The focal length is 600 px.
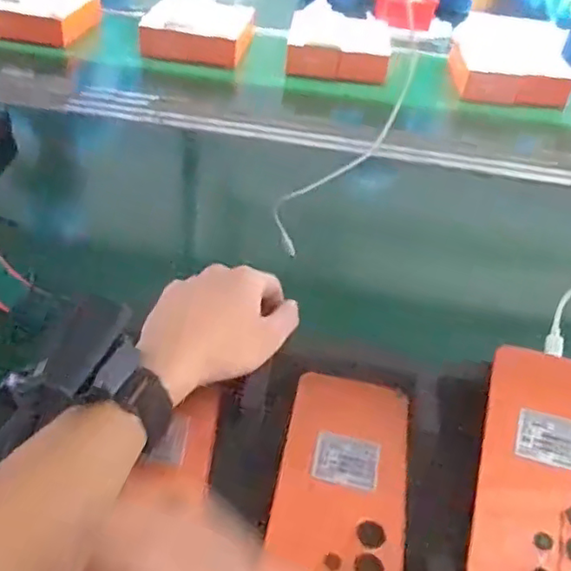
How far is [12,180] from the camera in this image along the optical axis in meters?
1.59

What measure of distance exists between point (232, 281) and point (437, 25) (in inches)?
45.49

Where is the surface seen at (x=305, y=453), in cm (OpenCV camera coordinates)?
(1.2, 10.6, 38.0)

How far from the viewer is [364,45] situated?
1154mm

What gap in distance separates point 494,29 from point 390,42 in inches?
10.25

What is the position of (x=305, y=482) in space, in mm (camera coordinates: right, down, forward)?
(12, 120, 364)

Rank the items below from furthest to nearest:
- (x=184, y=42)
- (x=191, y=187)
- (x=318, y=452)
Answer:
(x=191, y=187) → (x=184, y=42) → (x=318, y=452)

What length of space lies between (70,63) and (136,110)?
402 millimetres

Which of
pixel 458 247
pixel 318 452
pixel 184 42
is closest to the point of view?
pixel 318 452

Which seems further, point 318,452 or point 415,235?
point 415,235

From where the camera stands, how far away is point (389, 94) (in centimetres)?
115.4

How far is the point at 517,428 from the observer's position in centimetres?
39.2

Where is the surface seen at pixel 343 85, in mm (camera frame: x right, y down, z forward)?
(107, -373, 1151)

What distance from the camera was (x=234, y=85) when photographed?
3.803ft

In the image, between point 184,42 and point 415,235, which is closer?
point 415,235

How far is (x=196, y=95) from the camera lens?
1144 mm

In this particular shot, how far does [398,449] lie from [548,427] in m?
0.10

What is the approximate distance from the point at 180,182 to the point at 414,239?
35.54 inches

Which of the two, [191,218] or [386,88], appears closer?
[386,88]

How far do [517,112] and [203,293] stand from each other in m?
0.87

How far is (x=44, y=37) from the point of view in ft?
3.85

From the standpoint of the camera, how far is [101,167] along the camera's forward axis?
1.64m

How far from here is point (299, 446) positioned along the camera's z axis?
38.2cm
